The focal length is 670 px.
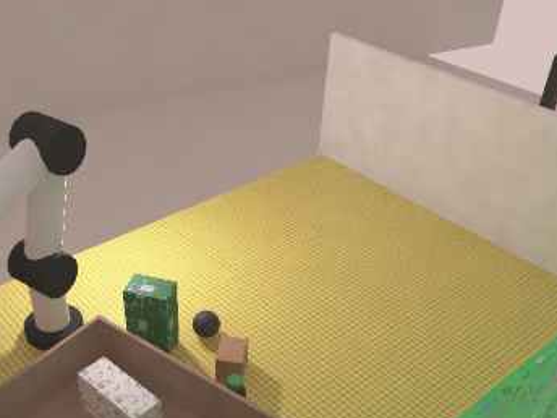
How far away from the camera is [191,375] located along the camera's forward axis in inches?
48.94

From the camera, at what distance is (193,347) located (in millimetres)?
1463

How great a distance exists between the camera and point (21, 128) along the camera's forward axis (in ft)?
4.121

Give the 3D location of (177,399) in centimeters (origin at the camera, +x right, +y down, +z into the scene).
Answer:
(-20.3, 38.2, 131.2)

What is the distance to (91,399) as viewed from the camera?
1.246 m

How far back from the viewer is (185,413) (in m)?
1.298

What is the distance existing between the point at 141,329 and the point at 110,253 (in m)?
0.400

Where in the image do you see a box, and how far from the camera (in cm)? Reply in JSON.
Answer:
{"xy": [120, 404], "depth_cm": 118.3}

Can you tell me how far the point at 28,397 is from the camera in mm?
1242

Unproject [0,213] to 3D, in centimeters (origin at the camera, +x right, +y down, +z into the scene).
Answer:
(-49.7, 0.7, 117.6)

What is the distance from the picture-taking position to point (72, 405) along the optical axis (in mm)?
1295

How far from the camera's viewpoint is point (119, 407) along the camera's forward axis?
1.177 m
